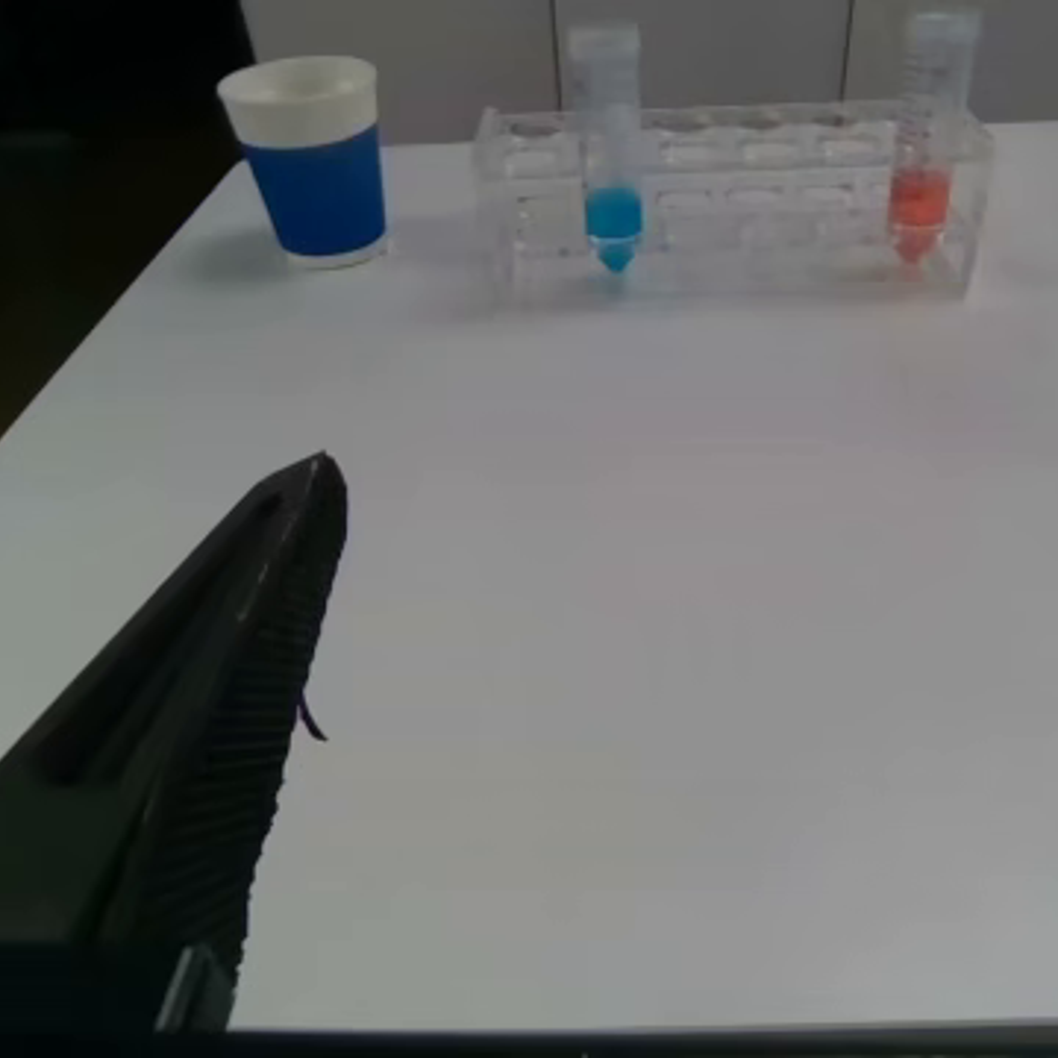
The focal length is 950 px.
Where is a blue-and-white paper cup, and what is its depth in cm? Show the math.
Position in the image: (298, 101)
Endpoints: (295, 60), (309, 265)
Size in the image = √((309 − 295)² + (265 − 60)²) = 205 px
Physical size ≈ 10.6 cm
Distance = focal length × physical size / size in the image = 950 × 10.6 / 205 = 49.1 cm
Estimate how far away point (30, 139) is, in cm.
300.6
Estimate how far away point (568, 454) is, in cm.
38.0
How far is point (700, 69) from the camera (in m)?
1.304
